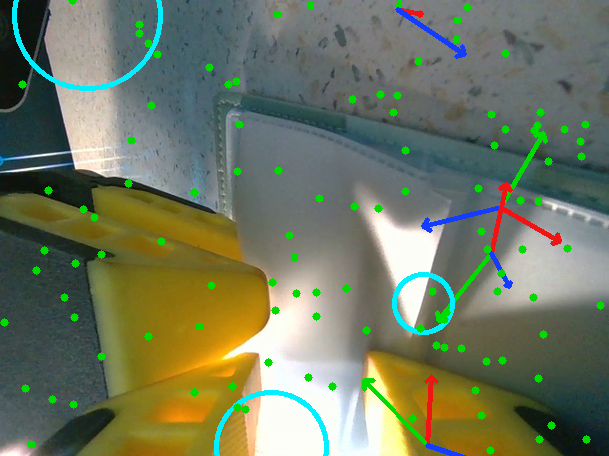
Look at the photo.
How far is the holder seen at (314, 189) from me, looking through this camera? 9.5 cm
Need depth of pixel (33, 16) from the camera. 10.6 cm
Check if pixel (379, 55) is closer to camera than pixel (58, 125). yes
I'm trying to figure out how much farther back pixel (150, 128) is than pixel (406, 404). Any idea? 14.5 cm
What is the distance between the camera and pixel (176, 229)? 11.1 cm
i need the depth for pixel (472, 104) 6.4 cm
